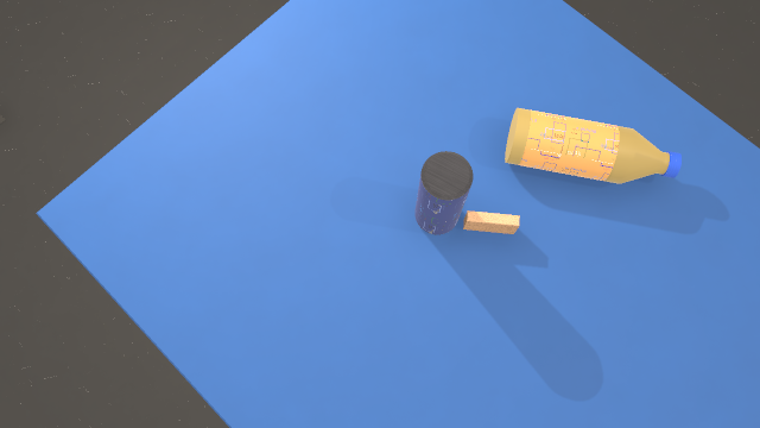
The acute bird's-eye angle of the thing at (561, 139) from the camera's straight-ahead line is 78°.
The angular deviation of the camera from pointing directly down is 18°.
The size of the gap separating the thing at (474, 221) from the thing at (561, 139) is 0.066 m.
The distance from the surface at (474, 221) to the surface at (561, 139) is 0.137 m.
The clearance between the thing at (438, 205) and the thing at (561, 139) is 0.074 m.
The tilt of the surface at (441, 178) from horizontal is 0°.
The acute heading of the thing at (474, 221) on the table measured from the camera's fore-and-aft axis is 83°.
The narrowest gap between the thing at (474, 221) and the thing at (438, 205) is 0.007 m.
